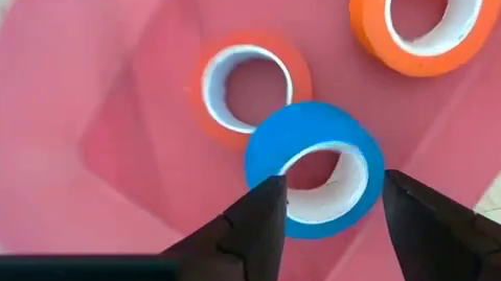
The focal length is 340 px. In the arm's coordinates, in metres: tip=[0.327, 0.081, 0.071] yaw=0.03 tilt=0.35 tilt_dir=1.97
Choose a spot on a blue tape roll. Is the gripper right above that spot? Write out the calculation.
Blue tape roll: at (313, 168)
Where the gripper would land: (339, 157)
Offset right in the picture ≈ -0.014 m
Offset up in the picture ≈ -0.008 m
Picture right, in the arm's axes = (cos(yaw), sin(yaw)) = (cos(0.03), sin(0.03)) = (1.000, 0.030)
Picture up, in the arm's axes = (-sin(yaw), cos(yaw)) = (-0.030, 1.000)
Move = offset right × picture right + offset up × picture up = -0.014 × (1.000, 0.030) + (-0.008) × (-0.030, 1.000) = (-0.014, -0.008) m
New position = tip + move = (0.327, 0.081) + (-0.014, -0.008) = (0.313, 0.073) m
Length of the move = √((-0.014)² + (-0.008)²) = 0.016 m
Lined up (within 0.02 m)? 0.016 < 0.02, so yes
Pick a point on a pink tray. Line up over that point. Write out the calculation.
Pink tray: at (92, 62)
Where the gripper would land: (339, 157)
Offset right in the picture ≈ -0.145 m
Offset up in the picture ≈ 0.053 m
Picture right, in the arm's axes = (cos(yaw), sin(yaw)) = (cos(0.03), sin(0.03)) = (1.000, 0.030)
Picture up, in the arm's axes = (-sin(yaw), cos(yaw)) = (-0.030, 1.000)
Move = offset right × picture right + offset up × picture up = -0.145 × (1.000, 0.030) + 0.053 × (-0.030, 1.000) = (-0.147, 0.049) m
New position = tip + move = (0.327, 0.081) + (-0.147, 0.049) = (0.180, 0.130) m
Length of the move = √((-0.147)² + 0.049²) = 0.155 m
Lined up already (within 0.02 m)? 0.155 ≥ 0.02, so no
